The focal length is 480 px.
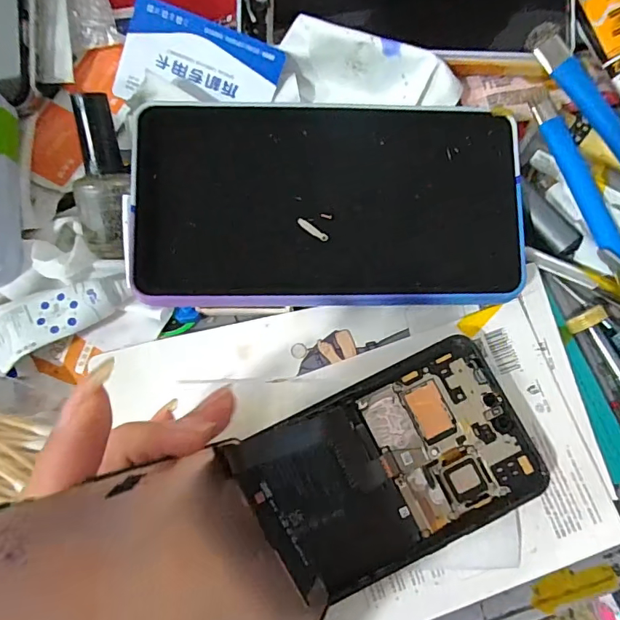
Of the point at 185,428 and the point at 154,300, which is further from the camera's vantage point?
the point at 154,300

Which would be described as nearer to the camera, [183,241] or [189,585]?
[189,585]

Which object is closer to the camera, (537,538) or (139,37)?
(537,538)

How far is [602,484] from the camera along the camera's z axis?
0.713 ft

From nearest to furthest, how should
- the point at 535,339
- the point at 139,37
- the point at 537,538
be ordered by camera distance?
the point at 537,538
the point at 535,339
the point at 139,37

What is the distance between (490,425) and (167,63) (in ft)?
0.82

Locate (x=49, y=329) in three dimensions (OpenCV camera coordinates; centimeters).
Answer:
(-12.4, 0.9, 22.9)

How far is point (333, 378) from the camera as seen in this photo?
23.1cm

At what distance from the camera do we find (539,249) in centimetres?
25.1

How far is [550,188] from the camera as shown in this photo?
266 millimetres

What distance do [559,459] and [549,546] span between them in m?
0.04

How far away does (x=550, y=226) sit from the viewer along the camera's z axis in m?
0.25

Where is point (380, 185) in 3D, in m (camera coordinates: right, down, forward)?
(0.036, -0.063, 0.242)

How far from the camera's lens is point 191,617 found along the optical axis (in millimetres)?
127

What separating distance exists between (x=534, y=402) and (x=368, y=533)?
10.1 centimetres

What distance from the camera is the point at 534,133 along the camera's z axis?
25.0 cm

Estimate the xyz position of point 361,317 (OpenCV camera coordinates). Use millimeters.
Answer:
(27, 4, 245)

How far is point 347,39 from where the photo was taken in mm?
249

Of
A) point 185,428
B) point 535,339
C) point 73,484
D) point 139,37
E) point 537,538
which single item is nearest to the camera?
point 73,484

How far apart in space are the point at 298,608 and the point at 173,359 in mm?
128

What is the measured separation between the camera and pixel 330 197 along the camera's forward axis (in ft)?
0.79

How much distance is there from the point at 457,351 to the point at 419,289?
0.03 m

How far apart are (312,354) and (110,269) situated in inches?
4.48
